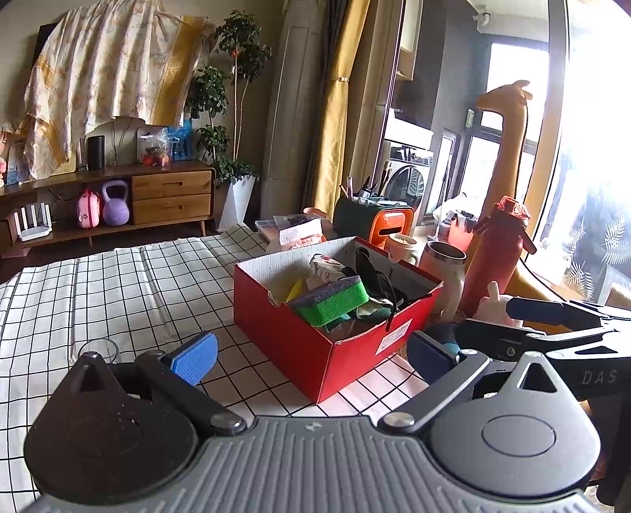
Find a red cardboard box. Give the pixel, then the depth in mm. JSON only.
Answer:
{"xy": [316, 347], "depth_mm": 308}

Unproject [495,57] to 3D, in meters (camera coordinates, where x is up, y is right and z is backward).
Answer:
(2.002, 1.785, -1.942)

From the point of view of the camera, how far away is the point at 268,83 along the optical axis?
167.1 centimetres

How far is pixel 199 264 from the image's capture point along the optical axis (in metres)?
0.587

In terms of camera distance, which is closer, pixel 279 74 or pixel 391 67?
pixel 391 67

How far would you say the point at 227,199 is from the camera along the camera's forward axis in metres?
1.750

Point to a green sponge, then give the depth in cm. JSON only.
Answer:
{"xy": [335, 302], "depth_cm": 29.6}

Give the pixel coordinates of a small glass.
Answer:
[99,349]

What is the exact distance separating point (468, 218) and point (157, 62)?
106.00 inches

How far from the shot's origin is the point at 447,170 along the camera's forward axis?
8.458 feet

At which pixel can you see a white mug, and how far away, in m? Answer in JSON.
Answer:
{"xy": [402, 247], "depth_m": 0.649}

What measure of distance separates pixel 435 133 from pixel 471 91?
766 mm

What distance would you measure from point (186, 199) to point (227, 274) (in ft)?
4.005

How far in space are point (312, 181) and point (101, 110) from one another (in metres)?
1.384

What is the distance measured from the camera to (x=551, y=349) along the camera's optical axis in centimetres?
9.6

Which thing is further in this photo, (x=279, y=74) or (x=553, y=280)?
(x=553, y=280)

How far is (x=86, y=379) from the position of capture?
0.214 ft

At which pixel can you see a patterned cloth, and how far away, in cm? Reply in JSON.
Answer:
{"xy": [325, 264], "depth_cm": 43.8}

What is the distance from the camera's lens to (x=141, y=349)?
353 mm

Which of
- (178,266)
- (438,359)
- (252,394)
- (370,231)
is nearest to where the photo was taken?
(438,359)

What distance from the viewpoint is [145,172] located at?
138.0cm

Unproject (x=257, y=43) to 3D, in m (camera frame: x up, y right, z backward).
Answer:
(1.282, -0.323, -1.368)
